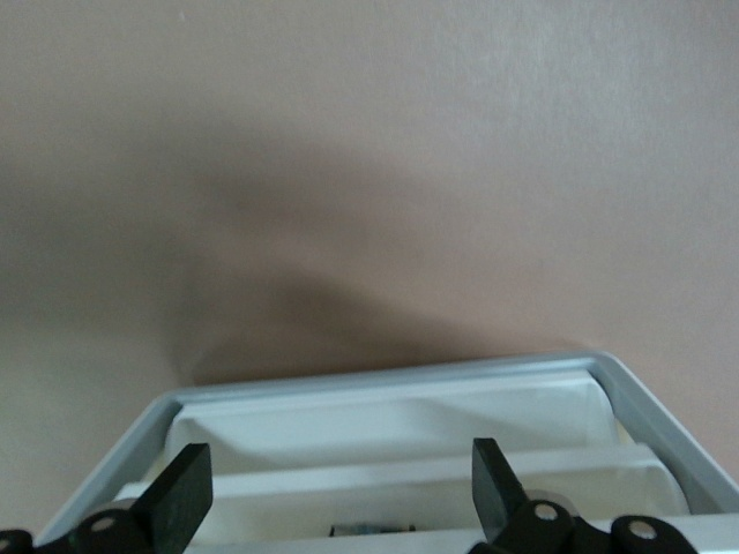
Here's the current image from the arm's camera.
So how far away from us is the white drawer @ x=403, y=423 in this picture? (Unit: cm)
From the viewpoint of this photo, the white drawer @ x=403, y=423 is 26.4 centimetres away.
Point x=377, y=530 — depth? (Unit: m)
The estimated depth of point x=377, y=530 from the camera is 0.211 metres.
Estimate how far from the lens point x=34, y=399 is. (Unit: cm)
Point x=34, y=399 lies at roughly 31.1 centimetres from the camera.
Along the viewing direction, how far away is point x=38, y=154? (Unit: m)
Point x=38, y=154 lies at roughly 0.246 metres from the camera.
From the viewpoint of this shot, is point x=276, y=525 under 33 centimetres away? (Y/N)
Y
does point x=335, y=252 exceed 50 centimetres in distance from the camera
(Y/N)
N
